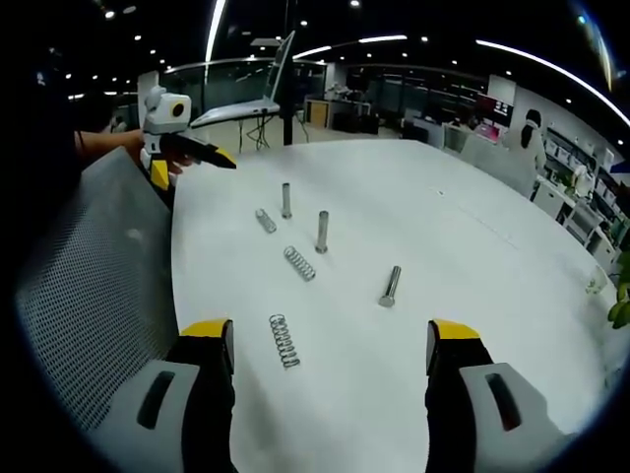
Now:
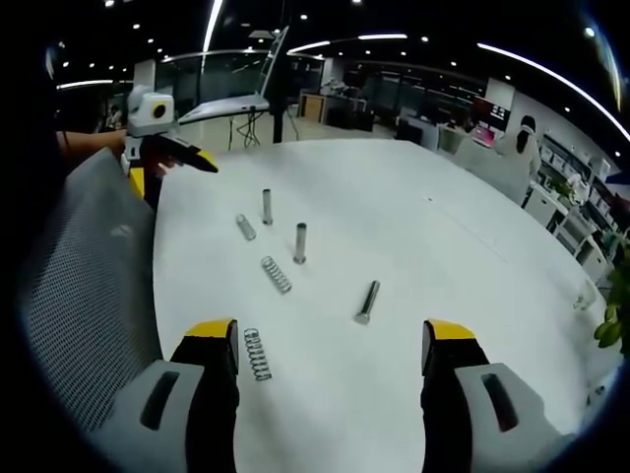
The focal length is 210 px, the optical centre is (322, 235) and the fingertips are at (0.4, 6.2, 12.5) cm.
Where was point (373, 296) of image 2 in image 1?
[396, 281]
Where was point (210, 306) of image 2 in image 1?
[232, 298]
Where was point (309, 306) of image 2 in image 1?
[332, 294]
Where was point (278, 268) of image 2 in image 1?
[301, 257]
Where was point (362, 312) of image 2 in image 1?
[387, 295]
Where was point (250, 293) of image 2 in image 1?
[274, 281]
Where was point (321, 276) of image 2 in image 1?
[343, 264]
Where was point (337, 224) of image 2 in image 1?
[354, 216]
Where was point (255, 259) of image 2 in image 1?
[277, 249]
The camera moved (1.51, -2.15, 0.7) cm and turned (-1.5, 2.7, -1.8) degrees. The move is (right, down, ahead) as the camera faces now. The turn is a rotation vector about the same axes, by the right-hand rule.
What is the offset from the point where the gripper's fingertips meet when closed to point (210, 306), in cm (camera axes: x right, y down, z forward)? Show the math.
In image 1: (232, 298)
Lens distortion: too large to triangulate
Depth: about 20.3 cm
Right of the camera: about -12.8 cm
Down from the camera: about 8.1 cm
From the fingertips = (right, down, depth) - fingertips = (-12.8, 8.1, 20.3) - (0.4, 6.2, 12.5) = (-13.2, 1.9, 7.8) cm
Between the fingers? no
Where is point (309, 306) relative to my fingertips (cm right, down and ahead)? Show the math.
In image 1: (332, 294)
Lens distortion: too large to triangulate
Depth: about 22.5 cm
Right of the camera: about -1.5 cm
Down from the camera: about 8.0 cm
From the fingertips = (right, down, depth) - fingertips = (-1.5, 8.0, 22.5) - (0.4, 6.2, 12.5) = (-1.9, 1.8, 10.0) cm
Between the fingers? no
